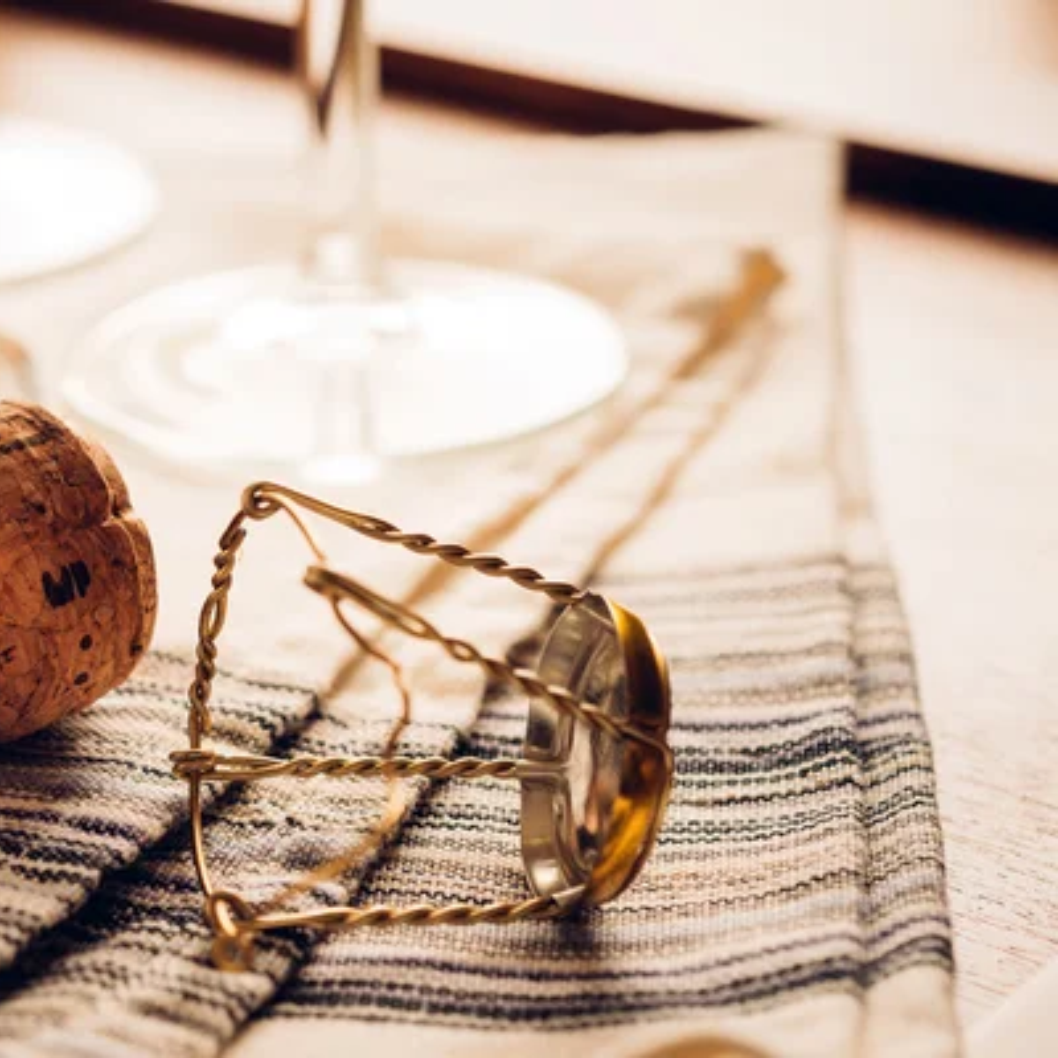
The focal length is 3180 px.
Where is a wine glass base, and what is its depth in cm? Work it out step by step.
Position in the image: (345, 368)
Opposite edges: (64, 384), (625, 353)
Apparent span = sqrt((625 - 64)**2 + (384 - 353)**2) = 562 px
Actual span ~ 6.5 cm
Distance from the camera = focal length * actual span / apparent span = 3180 * 6.5 / 562 = 36.8 cm
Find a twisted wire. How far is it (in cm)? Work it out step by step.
Position in the image: (347, 768)
Opposite edges: (173, 768), (543, 768)
Apparent span = 543 - 173 = 370 px
Actual span ~ 3.1 cm
Distance from the camera = focal length * actual span / apparent span = 3180 * 3.1 / 370 = 26.6 cm
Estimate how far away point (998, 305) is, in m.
0.398
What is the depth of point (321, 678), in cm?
29.7
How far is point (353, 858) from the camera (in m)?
0.274
